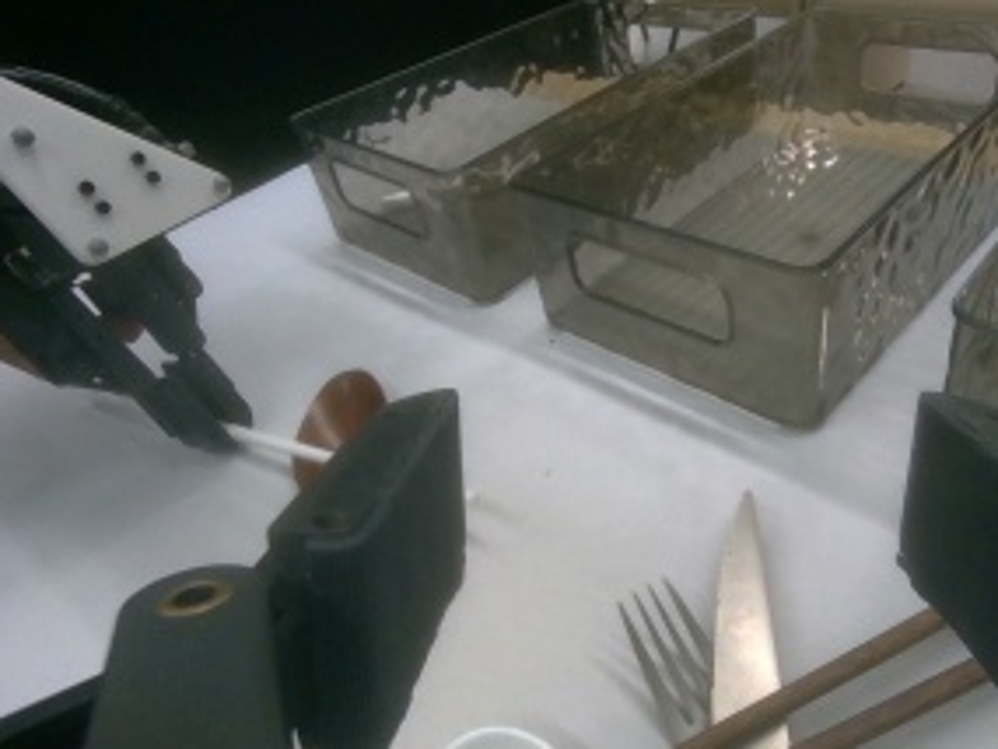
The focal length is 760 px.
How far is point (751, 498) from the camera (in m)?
0.259
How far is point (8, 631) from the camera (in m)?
0.280
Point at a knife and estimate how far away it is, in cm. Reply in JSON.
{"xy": [747, 677], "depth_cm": 21.5}
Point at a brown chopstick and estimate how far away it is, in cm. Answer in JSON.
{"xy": [908, 635], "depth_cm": 21.5}
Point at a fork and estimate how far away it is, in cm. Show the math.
Pixel: (681, 673)
Opposite edges: (645, 671), (714, 644)
Span in pixels = sqrt((714 - 645)^2 + (671 - 644)^2) = 74 px
True span: about 2.3 cm
Depth = focal length * true span / span in pixels = 760 * 2.3 / 74 = 23.6 cm
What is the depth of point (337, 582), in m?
0.066
